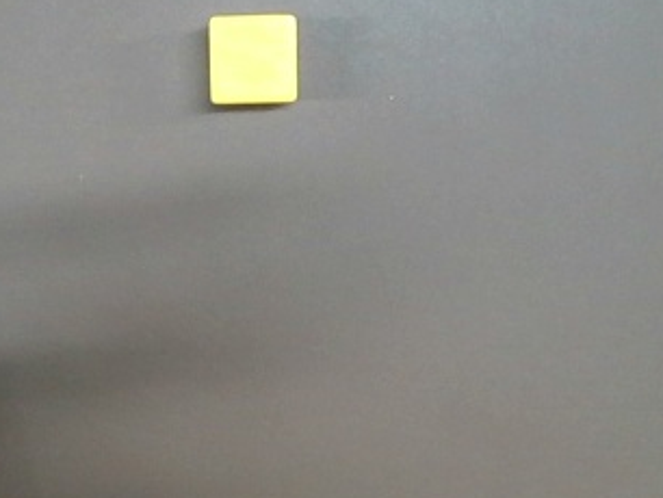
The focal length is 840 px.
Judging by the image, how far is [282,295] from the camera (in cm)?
55.9

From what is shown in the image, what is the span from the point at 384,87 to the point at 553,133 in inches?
4.39

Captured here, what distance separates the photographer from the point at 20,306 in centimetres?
54.7

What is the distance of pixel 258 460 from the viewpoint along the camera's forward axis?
0.581m

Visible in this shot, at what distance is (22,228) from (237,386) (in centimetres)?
17.9

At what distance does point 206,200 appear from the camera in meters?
0.542

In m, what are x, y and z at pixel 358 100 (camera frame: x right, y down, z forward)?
(0.016, -0.094, 0.537)

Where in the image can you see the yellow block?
[254,61]

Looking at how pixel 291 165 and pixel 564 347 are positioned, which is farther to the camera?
pixel 564 347

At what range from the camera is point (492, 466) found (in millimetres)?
594

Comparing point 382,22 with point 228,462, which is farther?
point 228,462

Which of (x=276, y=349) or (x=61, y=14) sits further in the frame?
(x=276, y=349)

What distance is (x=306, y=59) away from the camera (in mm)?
529

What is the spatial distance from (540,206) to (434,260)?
7.6 centimetres

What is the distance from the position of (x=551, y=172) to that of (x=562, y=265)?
0.062 metres

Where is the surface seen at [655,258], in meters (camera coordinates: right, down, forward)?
(0.209, 0.006, 0.572)

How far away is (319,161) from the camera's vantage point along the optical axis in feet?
1.781

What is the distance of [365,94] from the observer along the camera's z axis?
0.537 m
